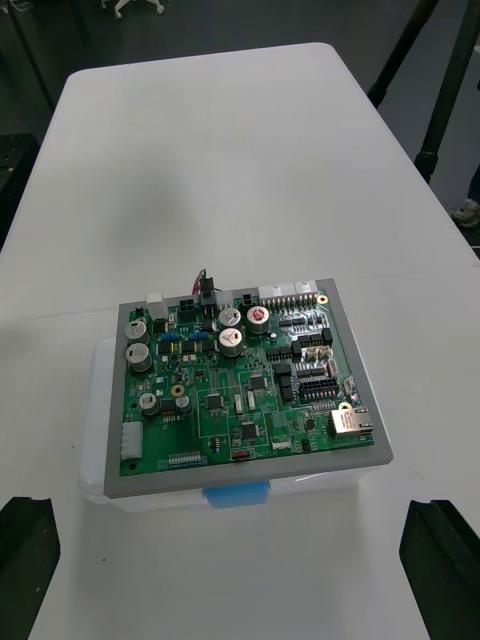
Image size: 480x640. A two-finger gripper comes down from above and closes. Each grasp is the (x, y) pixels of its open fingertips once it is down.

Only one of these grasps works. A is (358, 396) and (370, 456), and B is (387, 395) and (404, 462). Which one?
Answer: A

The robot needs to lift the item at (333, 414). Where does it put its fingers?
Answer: [[342, 400], [354, 454]]

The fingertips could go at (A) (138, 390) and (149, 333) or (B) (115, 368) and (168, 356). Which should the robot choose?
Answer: B

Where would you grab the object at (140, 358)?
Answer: [[118, 373], [163, 349]]

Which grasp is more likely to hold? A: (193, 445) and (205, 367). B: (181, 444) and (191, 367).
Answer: B

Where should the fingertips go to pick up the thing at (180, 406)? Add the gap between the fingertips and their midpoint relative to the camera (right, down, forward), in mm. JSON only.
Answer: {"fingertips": [[113, 406], [222, 411]], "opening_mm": 80, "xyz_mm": [-49, 63, 284]}

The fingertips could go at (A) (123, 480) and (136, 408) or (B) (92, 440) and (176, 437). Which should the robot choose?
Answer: B

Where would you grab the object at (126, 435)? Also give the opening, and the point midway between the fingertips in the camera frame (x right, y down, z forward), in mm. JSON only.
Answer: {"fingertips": [[108, 443], [158, 442]], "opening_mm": 35, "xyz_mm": [-70, 84, 272]}

